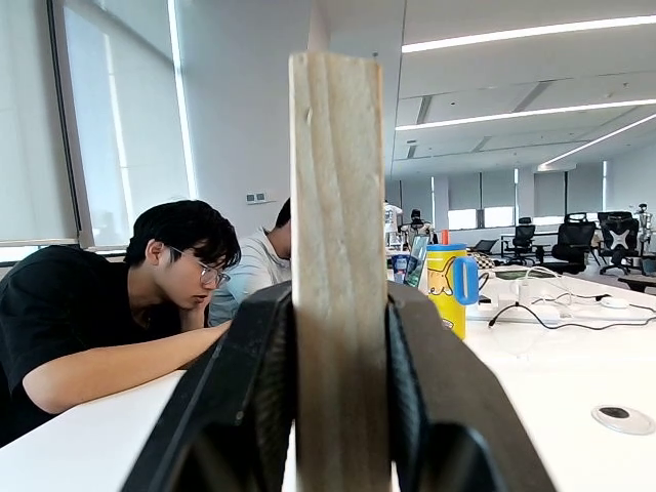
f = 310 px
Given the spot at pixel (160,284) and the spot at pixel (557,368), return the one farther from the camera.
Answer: The spot at pixel (160,284)
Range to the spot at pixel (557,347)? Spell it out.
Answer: Five hundred seventy-two millimetres
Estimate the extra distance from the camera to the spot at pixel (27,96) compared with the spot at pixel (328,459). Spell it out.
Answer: One thousand three hundred eighty-eight millimetres
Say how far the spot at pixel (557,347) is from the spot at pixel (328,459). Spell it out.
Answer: Six hundred fifty-four millimetres
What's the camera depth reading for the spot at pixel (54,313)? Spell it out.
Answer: Five hundred eight millimetres
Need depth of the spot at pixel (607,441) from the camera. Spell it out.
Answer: Three hundred ten millimetres
